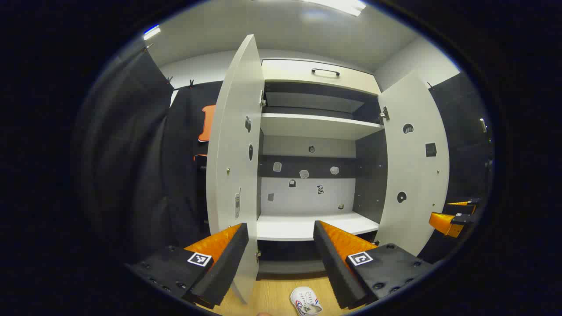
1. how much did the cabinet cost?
Can't tell from the photo.
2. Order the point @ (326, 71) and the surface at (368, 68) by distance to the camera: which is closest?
The point @ (326, 71)
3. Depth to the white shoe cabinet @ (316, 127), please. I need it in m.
0.561 meters
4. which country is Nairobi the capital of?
Nairobi is the capital of Kenya.
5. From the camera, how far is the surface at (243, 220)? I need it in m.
0.270 meters
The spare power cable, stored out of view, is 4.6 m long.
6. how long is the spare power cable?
The spare power cable is 4.6 m long.
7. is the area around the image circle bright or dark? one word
Dark
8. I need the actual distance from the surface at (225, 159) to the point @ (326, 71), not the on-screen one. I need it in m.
0.604 meters
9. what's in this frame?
A fisheye view of an open white cabinet with empty shelves, with black and orange gripper fingers in front and dark fabric at the sides.
